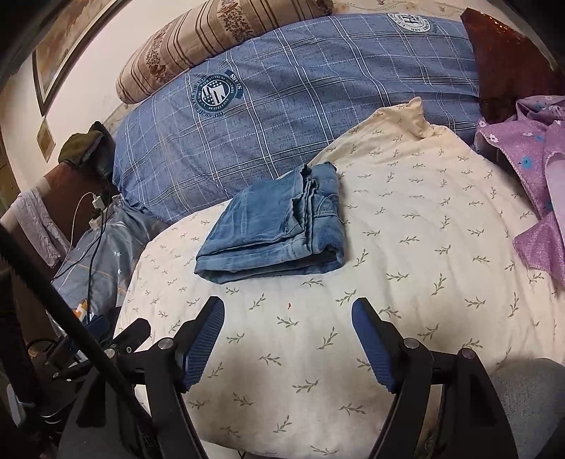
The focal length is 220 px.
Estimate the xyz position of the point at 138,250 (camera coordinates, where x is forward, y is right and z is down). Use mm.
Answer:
(544, -437, 28)

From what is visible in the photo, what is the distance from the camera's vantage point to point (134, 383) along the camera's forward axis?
0.207ft

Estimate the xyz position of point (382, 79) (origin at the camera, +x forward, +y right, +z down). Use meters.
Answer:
(0.368, 0.228, -0.378)

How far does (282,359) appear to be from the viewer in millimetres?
211

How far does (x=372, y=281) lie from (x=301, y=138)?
38.7cm

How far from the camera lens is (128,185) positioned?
624 millimetres

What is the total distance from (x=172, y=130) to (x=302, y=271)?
580 mm

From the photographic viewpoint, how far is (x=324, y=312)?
23.2 centimetres

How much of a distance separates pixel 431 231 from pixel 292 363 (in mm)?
242

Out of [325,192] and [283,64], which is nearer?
[325,192]

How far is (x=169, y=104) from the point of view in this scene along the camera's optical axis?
0.50m

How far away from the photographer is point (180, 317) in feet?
0.97

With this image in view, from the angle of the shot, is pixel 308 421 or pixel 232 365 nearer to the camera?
pixel 308 421

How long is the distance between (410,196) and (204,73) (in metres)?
0.60

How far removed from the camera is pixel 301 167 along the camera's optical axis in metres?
0.34

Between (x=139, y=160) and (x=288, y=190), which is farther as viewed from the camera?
(x=139, y=160)

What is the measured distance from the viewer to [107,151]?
0.74 meters

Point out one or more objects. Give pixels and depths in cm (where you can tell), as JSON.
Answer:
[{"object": "purple garment", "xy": [529, 183]}, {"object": "cushion", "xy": [406, 282], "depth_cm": 21.6}]
